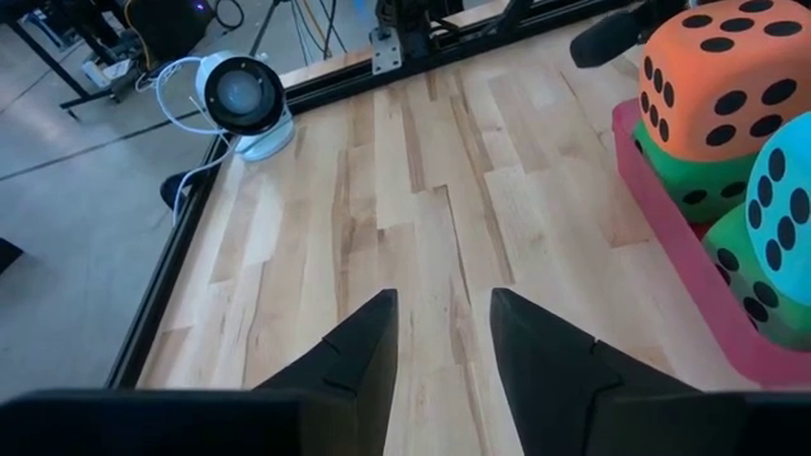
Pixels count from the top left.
I need the approach-axis distance from the fingertips to the green die at column 705, row 184. Use inches. Answer: About 7.2 inches.
I need the approach-axis distance from the fingertips to the orange-red die at column 725, row 69. Use inches. Answer: About 5.8 inches.
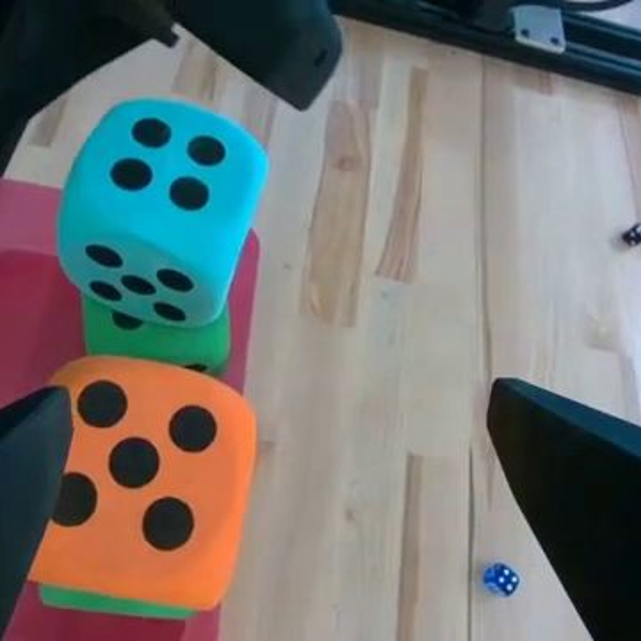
I need the approach-axis distance from the fingertips to the teal die at column 164, row 184. Use inches. Answer: About 6.0 inches.
I need the approach-axis distance from the fingertips to the orange die at column 145, row 527. Use inches. Answer: About 2.2 inches.
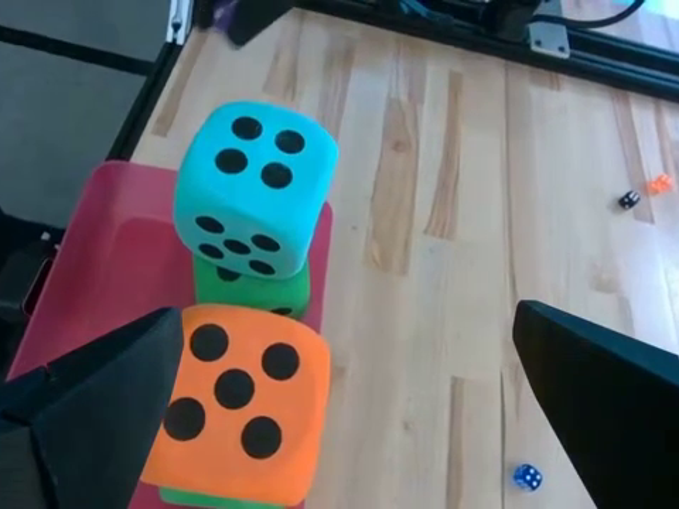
I need the approach-axis distance from the fingertips to the orange die at column 238, row 440. Use inches. Answer: About 2.1 inches.
I need the approach-axis distance from the fingertips to the green die at column 279, row 296. Use inches. Answer: About 7.2 inches.
